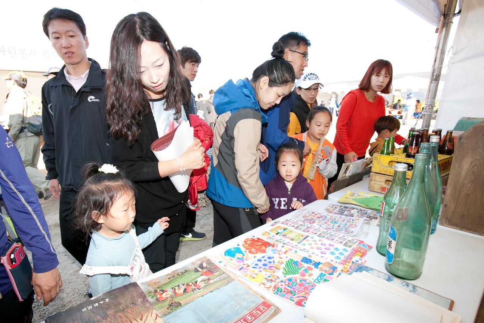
range to the wooden stick: 1.83 metres
depth diff the clear glass bottle near (410, 227) - the vintage book cover near (111, 309): 0.18 metres
closest between the man wearing glasses near (283, 108) and the spot at (295, 128): The man wearing glasses near (283, 108)
more distant of the spot at (81, 113) / the spot at (166, 198): The spot at (81, 113)
the man wearing glasses near (283, 108) → the wooden stick near (314, 162) length: 0.40 metres
the spot at (284, 71) depth value: 1.32 metres
